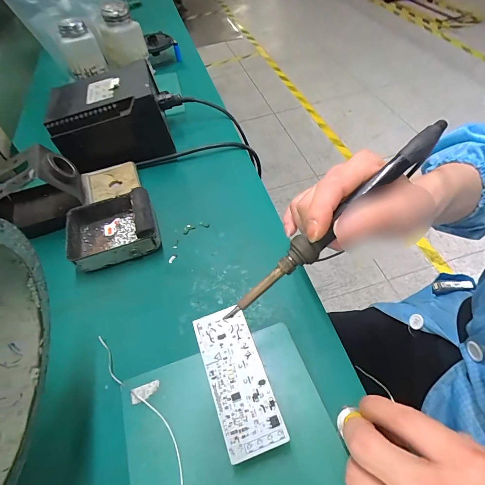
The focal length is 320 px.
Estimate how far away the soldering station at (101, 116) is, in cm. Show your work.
Edge pixels: (44, 125), (159, 91)
Real size across the line of sight ≈ 16.7 cm
Size in pixels = sqrt((159 - 44)^2 + (125 - 91)^2) = 120 px
Distance = focal length * real size / size in pixels = 320 * 16.7 / 120 = 44.5 cm
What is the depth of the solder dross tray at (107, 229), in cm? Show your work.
Edge pixels: (66, 246), (156, 218)
Real size across the line of sight ≈ 10.4 cm
Size in pixels = sqrt((156 - 66)^2 + (246 - 218)^2) = 94 px
Distance = focal length * real size / size in pixels = 320 * 10.4 / 94 = 35.4 cm
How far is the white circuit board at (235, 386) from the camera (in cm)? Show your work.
Edge pixels: (209, 314), (261, 454)
Real size across the line of sight ≈ 11.3 cm
Size in pixels = sqrt((261 - 209)^2 + (454 - 314)^2) = 149 px
Distance = focal length * real size / size in pixels = 320 * 11.3 / 149 = 24.3 cm
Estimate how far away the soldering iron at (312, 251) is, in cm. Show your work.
Edge pixels: (225, 316), (441, 135)
Real size across the line of sight ≈ 20.2 cm
Size in pixels = sqrt((441 - 225)^2 + (316 - 135)^2) = 282 px
Distance = focal length * real size / size in pixels = 320 * 20.2 / 282 = 22.9 cm
